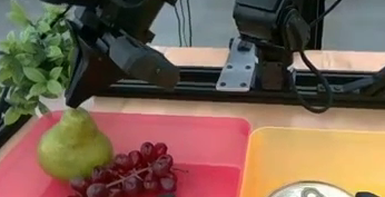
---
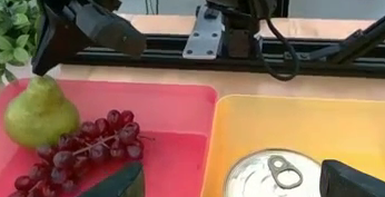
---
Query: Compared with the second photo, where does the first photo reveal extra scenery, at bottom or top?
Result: top
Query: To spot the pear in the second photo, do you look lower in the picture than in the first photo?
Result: no
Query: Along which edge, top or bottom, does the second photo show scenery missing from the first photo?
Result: bottom
